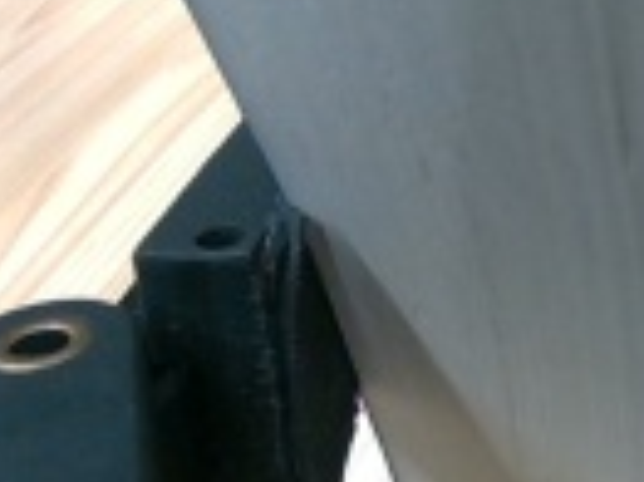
camera distance difference the surface at (12, 105) vs the surface at (248, 479) ... 0.250 m
deeper of the surface at (120, 282) and the surface at (194, 331) ... the surface at (120, 282)
range to the surface at (248, 415) ... 0.081 m
the surface at (322, 327) depth (from camera) ... 0.087 m
